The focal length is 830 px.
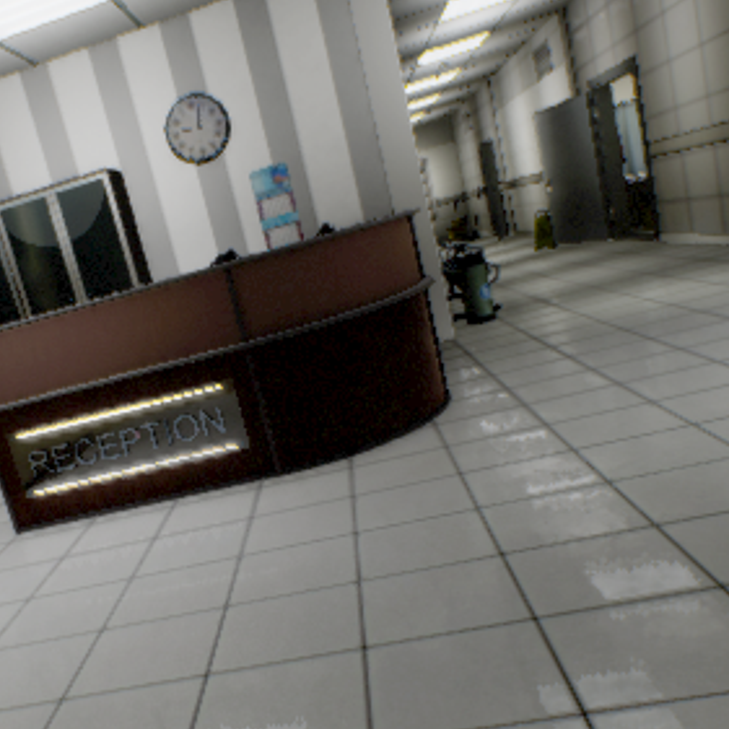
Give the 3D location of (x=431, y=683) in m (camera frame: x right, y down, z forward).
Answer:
(0.17, 0.87, 2.23)

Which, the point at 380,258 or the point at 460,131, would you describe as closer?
the point at 380,258

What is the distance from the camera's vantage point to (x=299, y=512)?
12.8 feet

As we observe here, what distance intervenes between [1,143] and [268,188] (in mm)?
2518

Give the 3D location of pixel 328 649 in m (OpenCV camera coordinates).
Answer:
(-0.12, 0.89, 2.51)

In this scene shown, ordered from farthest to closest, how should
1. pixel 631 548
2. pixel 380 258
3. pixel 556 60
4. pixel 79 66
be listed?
pixel 556 60
pixel 79 66
pixel 380 258
pixel 631 548

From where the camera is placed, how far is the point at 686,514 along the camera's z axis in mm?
3032

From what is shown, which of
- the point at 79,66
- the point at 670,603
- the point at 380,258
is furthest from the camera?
the point at 79,66

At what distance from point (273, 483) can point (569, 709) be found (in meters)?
2.65

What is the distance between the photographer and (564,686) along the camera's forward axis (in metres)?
2.13

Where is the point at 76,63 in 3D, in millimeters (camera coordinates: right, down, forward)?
(-2608, -2662, 7402)

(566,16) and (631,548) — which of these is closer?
(631,548)

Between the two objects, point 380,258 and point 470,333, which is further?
point 470,333

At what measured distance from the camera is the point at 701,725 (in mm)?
1902

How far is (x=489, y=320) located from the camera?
837cm

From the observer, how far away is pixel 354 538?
3.42m

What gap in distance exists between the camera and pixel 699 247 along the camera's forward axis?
9.91 metres

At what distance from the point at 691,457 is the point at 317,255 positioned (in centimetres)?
203

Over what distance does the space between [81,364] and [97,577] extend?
1.34m

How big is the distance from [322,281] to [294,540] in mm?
1563

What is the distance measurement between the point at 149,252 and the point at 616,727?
6568 mm

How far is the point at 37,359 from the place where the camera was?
440 centimetres

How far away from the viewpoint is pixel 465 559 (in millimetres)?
3007
